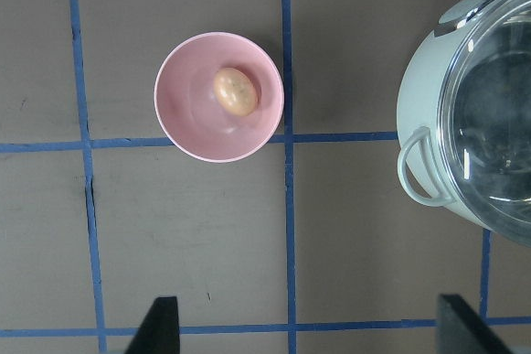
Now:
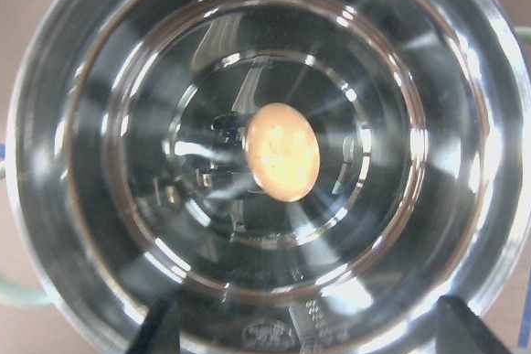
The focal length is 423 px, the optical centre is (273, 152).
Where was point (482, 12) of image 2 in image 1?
out of view
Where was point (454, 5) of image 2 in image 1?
out of view
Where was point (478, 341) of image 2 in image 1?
on the gripper
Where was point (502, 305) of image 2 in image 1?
out of view
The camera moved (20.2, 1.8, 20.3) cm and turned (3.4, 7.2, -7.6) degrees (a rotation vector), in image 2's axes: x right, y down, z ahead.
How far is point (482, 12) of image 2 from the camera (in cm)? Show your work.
Match in image 1: out of view, so can't triangulate
Depth ≈ 19.4 cm
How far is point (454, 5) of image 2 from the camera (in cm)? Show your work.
Match in image 1: out of view, so can't triangulate
Depth ≈ 19.8 cm
